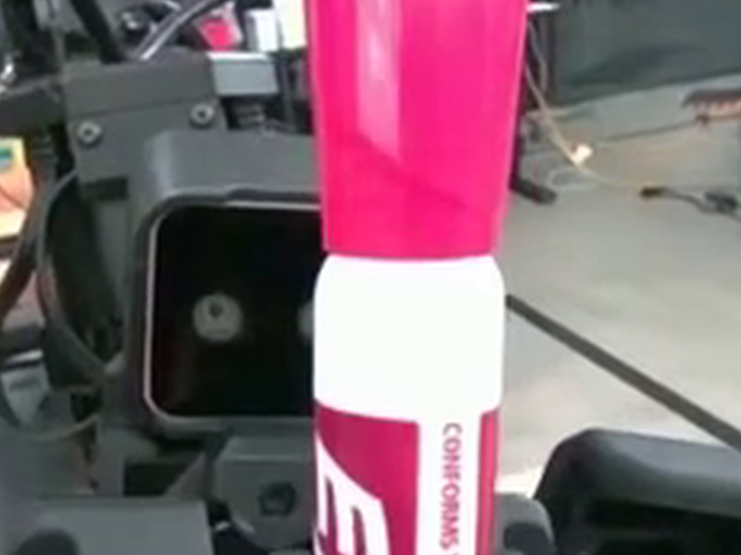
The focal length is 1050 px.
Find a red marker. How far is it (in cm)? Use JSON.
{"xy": [418, 8], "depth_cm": 7.9}
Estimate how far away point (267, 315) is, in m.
0.188
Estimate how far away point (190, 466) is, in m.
0.190
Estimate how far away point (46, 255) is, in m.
0.239
